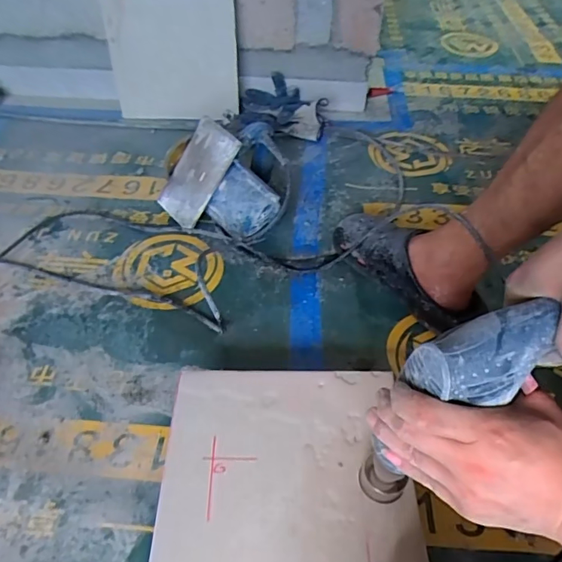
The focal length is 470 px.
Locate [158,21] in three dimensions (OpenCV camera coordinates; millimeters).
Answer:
(-238, -503, 917)

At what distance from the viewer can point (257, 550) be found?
0.434 meters

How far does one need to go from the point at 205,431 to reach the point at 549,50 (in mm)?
1435

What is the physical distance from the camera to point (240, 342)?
64.6 cm

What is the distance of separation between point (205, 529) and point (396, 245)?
0.432 metres

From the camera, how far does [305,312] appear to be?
0.687 m

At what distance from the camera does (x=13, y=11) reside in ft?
3.040

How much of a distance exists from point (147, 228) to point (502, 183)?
1.754 feet

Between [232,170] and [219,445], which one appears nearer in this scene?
[219,445]

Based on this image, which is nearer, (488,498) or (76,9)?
(488,498)

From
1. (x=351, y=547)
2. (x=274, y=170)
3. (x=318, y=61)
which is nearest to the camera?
(x=351, y=547)

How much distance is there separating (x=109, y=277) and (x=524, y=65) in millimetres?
1209

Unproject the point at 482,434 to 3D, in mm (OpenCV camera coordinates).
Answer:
(127, 97, 298)

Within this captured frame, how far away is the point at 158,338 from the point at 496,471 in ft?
1.528

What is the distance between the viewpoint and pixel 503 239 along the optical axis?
0.550 metres

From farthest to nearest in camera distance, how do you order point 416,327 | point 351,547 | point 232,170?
1. point 232,170
2. point 416,327
3. point 351,547

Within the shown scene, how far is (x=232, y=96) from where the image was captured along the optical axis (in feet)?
3.449

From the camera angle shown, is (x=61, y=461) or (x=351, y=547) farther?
(x=61, y=461)

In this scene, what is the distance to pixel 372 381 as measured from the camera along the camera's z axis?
55.7 cm

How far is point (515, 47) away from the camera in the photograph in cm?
135.4

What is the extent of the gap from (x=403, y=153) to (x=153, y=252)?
54.7cm

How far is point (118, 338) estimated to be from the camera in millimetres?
649

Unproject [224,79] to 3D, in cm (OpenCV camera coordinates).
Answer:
(-12.1, -43.2, 101.3)
